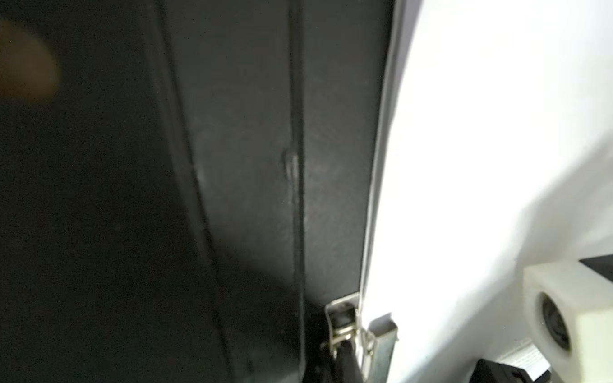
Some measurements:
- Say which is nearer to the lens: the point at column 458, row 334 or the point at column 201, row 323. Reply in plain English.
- The point at column 201, row 323, it seems.
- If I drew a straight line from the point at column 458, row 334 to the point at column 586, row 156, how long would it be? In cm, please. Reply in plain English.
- 8.3 centimetres or so.
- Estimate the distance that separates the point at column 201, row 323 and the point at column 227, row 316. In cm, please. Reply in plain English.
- 0.6 centimetres
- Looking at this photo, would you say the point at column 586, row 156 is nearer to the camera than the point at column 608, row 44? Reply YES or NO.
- NO.
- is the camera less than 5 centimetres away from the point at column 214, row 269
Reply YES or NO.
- NO.
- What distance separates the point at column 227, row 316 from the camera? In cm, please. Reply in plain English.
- It's roughly 7.7 centimetres from the lens.
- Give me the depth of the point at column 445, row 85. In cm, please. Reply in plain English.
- Looks like 5.8 centimetres.
